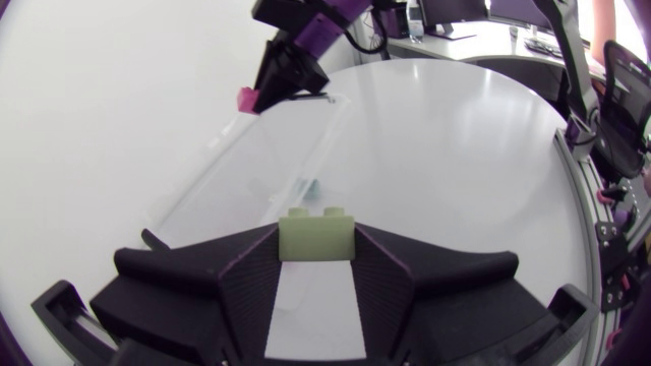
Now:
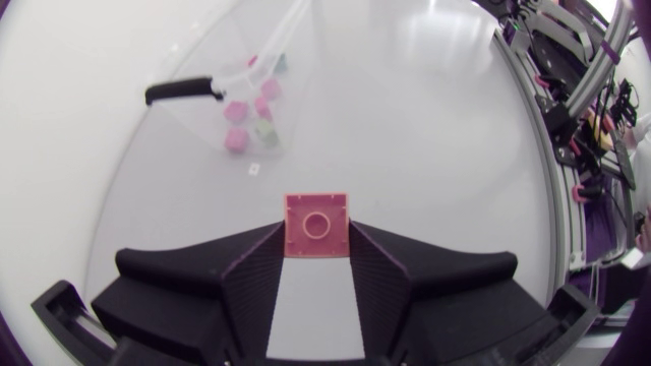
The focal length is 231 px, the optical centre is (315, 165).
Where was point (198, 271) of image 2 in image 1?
on the gripper
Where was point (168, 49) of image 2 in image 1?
[205, 140]
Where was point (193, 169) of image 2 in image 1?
hidden
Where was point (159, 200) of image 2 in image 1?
hidden
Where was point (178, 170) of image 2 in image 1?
hidden
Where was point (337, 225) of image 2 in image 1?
moved
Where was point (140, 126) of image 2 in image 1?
[168, 217]
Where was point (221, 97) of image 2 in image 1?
hidden
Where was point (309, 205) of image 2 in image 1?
moved
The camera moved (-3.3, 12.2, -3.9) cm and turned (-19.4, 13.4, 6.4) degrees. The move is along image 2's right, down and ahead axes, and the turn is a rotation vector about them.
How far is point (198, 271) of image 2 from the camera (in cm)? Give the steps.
In image 1: it moves with the camera, so can't triangulate
Depth ≈ 4.1 cm
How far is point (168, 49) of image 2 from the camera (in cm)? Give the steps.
In image 1: (205, 140)
Lens distortion: too large to triangulate
Depth ≈ 49.1 cm
